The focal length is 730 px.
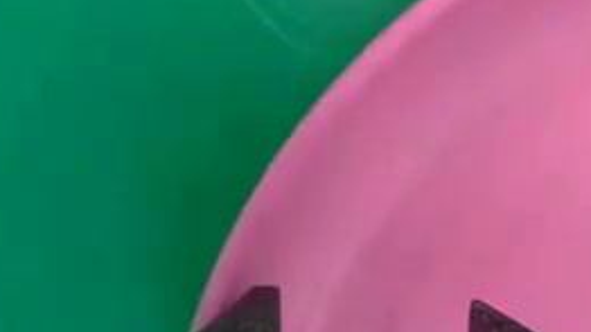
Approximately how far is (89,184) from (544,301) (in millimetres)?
83

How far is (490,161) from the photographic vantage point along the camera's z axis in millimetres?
124

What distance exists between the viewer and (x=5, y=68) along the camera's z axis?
12.0 centimetres

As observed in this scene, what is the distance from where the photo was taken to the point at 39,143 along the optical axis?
12.2 cm

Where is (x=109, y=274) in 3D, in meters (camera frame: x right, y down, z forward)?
(-0.033, 0.019, 0.127)

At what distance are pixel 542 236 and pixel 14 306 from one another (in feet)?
0.306

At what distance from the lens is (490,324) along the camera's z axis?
94mm

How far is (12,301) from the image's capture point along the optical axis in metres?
0.126

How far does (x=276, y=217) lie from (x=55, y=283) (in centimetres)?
4.2

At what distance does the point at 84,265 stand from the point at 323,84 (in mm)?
52

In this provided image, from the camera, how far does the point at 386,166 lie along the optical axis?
12.0cm

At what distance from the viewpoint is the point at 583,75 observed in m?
0.122

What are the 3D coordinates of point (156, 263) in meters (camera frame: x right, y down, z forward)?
(-0.024, 0.017, 0.127)

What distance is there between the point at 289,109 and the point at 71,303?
5.1 centimetres

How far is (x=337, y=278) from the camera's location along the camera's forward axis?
0.123 m

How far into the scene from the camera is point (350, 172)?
11.8cm

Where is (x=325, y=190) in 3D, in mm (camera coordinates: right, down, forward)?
(5, 4, 118)

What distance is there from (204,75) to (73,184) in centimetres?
2.9
